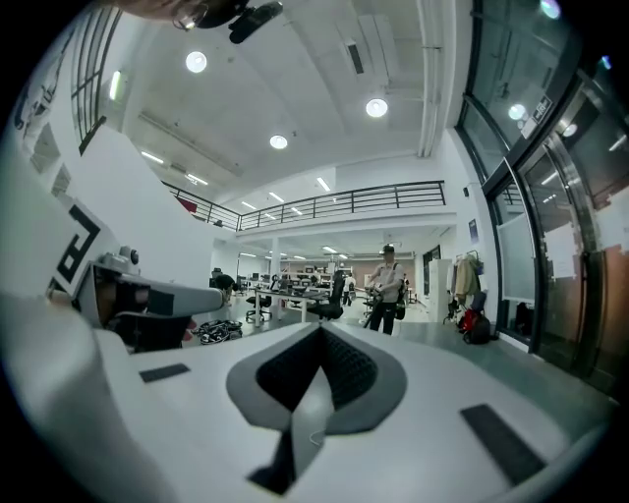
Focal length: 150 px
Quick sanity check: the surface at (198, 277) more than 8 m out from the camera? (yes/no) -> No.
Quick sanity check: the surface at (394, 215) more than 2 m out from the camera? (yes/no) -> Yes.
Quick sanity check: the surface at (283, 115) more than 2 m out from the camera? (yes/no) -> Yes.
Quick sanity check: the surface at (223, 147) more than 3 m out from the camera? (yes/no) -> Yes.
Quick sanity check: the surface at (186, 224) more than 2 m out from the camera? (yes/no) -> Yes.
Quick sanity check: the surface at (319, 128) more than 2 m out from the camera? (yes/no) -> Yes.
